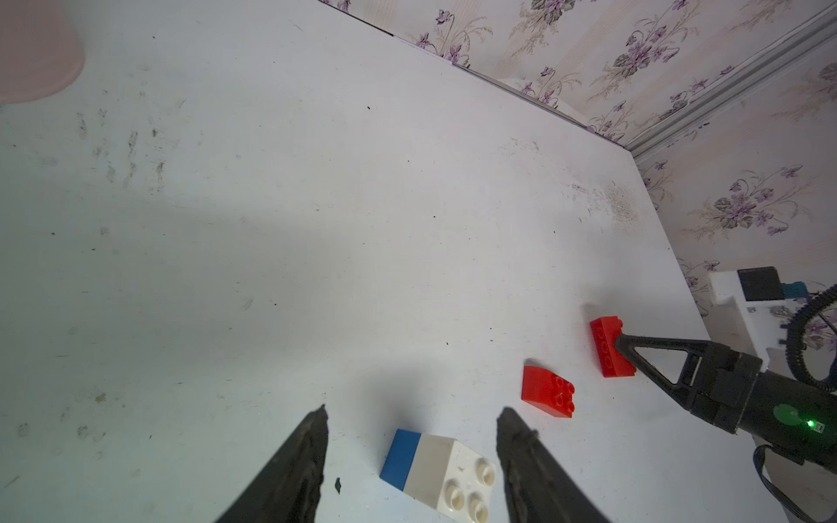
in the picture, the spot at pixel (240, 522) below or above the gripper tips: below
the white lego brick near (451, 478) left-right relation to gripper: right
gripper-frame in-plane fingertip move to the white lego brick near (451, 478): 0.8 in right; 3.2 in down
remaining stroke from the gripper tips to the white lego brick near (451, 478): 1.1 in
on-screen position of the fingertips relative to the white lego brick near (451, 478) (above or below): above
